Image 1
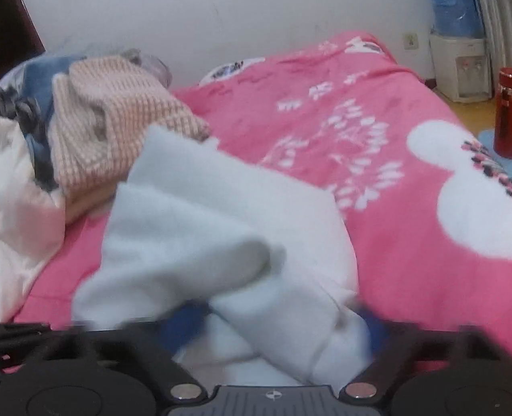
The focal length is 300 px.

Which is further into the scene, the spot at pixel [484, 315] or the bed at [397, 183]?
bed at [397, 183]
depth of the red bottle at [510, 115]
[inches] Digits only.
16.6
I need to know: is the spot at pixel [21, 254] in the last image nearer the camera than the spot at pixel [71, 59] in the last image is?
yes
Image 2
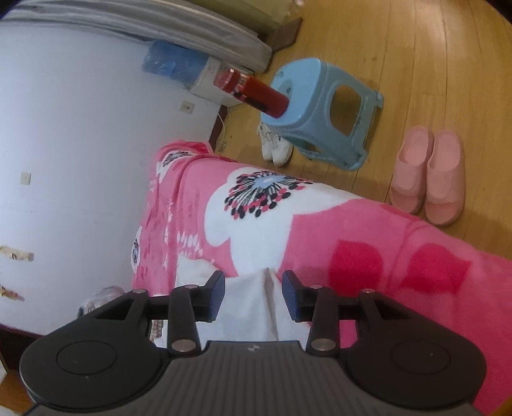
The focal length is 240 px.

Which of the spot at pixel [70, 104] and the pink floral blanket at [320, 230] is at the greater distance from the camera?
spot at pixel [70, 104]
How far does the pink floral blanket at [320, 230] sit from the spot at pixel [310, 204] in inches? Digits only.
1.4
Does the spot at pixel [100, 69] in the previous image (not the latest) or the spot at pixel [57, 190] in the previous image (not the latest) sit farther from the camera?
spot at pixel [100, 69] in the previous image (not the latest)
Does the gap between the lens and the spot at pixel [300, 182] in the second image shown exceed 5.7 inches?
yes
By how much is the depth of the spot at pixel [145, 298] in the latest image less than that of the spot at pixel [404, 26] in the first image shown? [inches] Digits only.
44.3
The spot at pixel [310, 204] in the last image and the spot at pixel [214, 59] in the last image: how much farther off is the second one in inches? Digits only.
42.0
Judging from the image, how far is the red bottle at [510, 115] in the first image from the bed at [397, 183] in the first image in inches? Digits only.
19.2
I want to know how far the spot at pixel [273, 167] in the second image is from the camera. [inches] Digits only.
42.0
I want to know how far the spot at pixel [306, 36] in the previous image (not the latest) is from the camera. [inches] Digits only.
52.6
